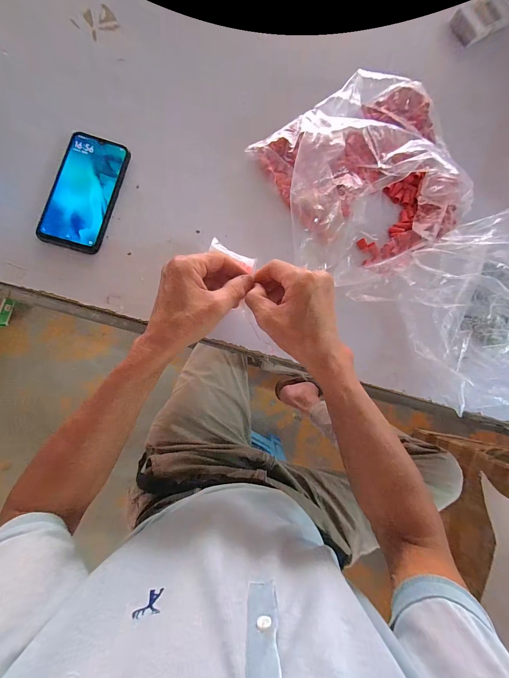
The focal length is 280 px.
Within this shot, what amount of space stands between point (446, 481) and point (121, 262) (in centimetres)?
74.5

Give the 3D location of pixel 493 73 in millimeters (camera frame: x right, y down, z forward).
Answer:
(468, -521, 548)

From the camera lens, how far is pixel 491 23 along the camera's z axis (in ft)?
1.58

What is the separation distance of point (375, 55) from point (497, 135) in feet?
1.15

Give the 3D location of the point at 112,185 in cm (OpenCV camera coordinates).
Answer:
(-19.4, -20.9, 38.1)

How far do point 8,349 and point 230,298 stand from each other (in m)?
1.25

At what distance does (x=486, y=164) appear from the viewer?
0.53 metres

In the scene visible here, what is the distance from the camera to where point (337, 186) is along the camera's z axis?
15.33 inches

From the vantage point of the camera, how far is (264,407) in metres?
1.10

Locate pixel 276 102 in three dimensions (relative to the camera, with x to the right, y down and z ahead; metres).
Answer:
(0.038, -0.399, 0.472)

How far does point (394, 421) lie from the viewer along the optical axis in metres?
1.27

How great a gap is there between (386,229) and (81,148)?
0.45 m

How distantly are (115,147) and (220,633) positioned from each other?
53.8cm

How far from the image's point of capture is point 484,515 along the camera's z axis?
82.5cm

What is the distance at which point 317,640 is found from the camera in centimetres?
19.4

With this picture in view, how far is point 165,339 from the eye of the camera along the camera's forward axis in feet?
0.87

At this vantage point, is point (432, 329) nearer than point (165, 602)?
No

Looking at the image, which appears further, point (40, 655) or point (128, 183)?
point (128, 183)

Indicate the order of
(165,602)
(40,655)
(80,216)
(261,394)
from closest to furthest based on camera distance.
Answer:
1. (40,655)
2. (165,602)
3. (80,216)
4. (261,394)

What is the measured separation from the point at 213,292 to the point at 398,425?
1.28 metres

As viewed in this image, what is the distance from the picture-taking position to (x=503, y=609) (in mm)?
732

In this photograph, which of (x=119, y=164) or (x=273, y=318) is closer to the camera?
(x=273, y=318)

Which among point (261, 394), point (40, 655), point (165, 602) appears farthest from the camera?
point (261, 394)
